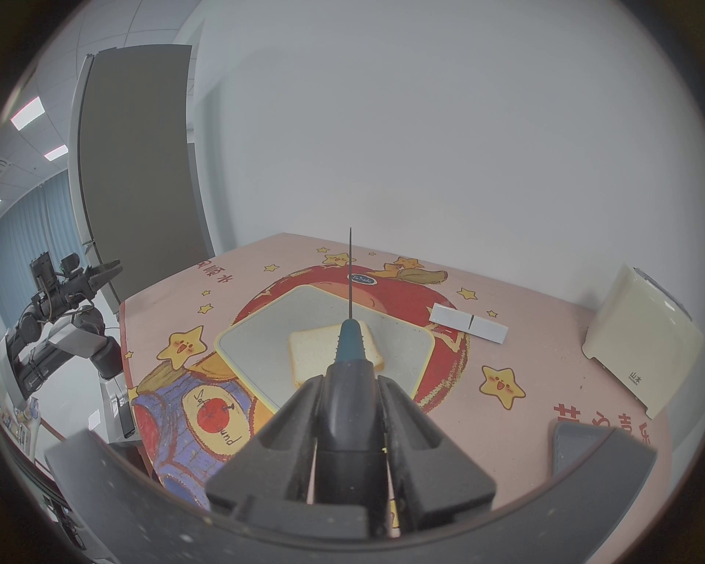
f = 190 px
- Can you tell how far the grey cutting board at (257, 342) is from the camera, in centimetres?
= 22.2
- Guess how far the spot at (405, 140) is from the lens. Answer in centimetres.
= 34.8
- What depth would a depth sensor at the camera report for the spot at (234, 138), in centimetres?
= 59.1
